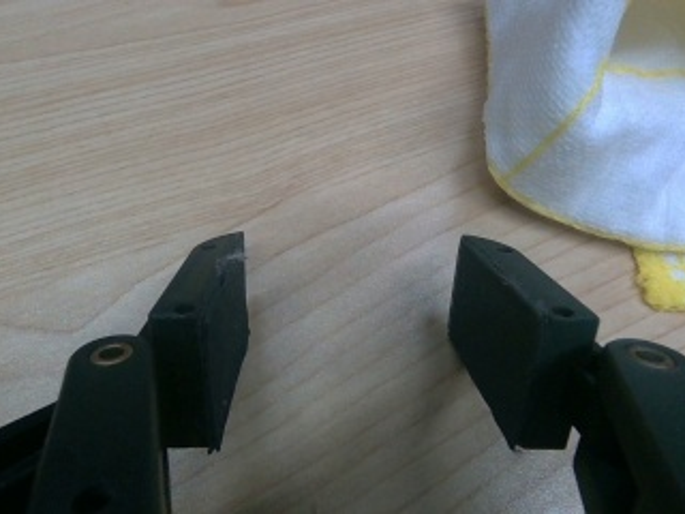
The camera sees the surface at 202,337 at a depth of 66 mm.
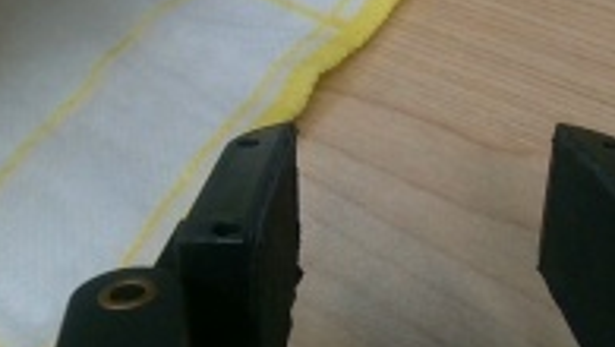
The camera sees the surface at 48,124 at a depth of 153 mm.
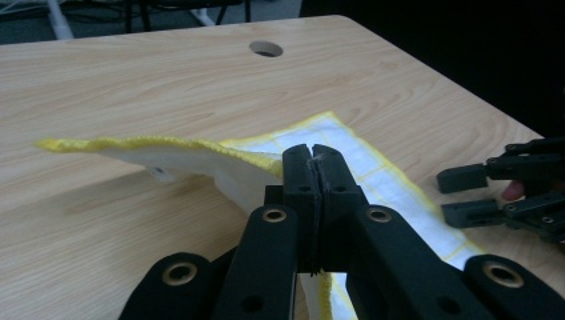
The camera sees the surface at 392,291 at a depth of 53 mm.
